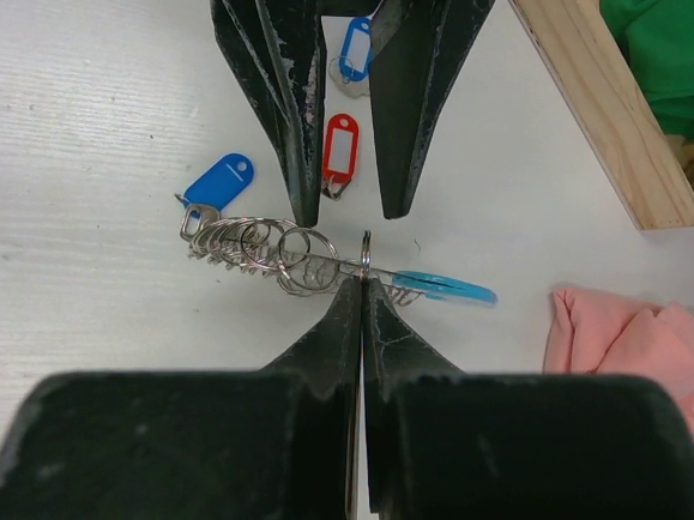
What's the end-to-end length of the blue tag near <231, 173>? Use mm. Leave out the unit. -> 41
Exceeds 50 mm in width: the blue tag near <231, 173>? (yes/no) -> no
